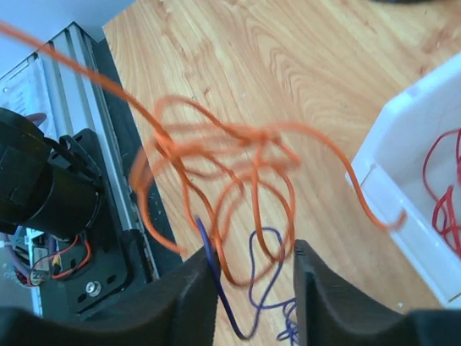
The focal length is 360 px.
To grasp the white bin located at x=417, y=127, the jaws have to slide right.
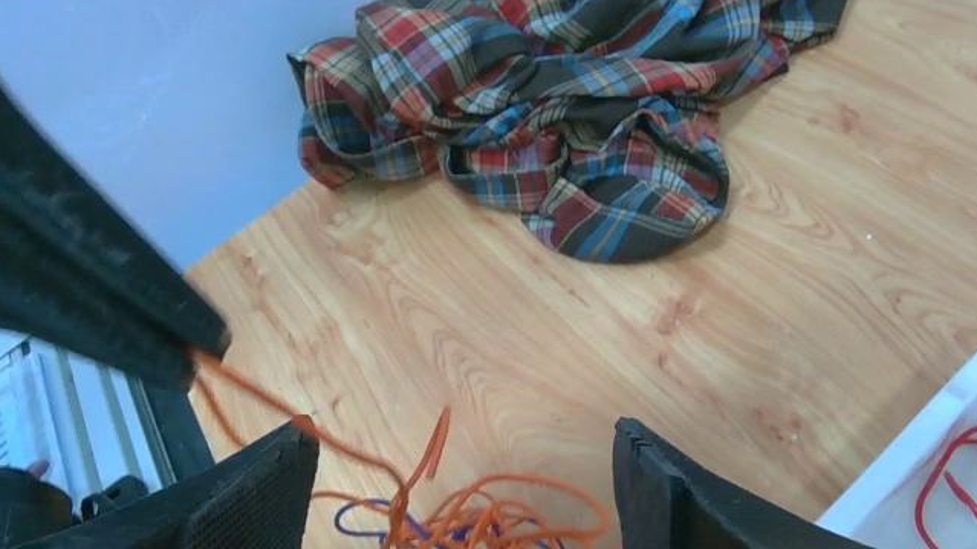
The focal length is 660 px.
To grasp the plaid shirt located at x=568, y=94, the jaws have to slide right.
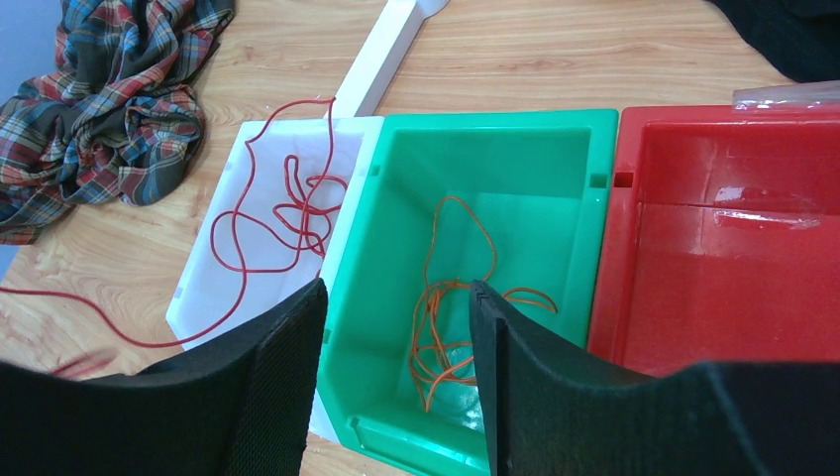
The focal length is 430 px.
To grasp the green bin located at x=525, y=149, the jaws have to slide right.
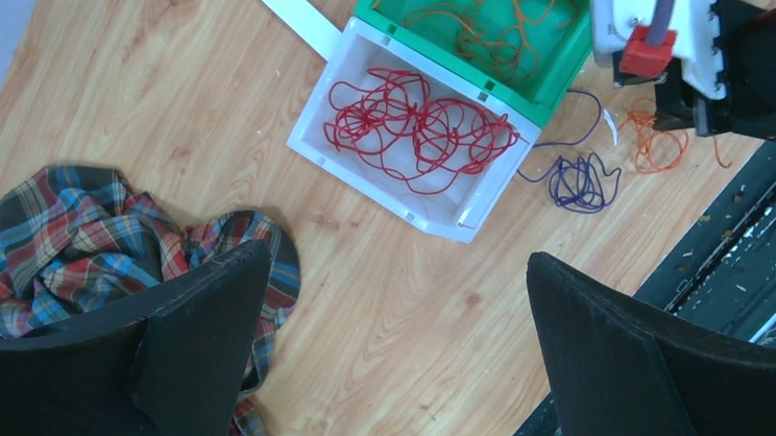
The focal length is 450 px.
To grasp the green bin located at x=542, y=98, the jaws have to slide right.
